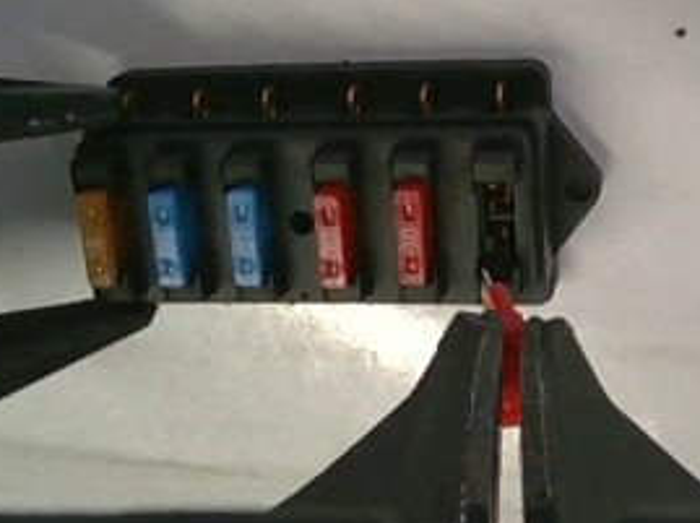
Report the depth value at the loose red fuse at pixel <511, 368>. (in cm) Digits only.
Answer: 12
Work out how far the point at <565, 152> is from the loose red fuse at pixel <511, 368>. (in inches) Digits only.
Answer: 4
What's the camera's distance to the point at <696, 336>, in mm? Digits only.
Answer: 219
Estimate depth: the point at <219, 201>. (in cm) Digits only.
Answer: 20
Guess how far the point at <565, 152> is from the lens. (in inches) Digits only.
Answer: 8
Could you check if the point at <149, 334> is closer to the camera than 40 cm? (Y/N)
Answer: Y.
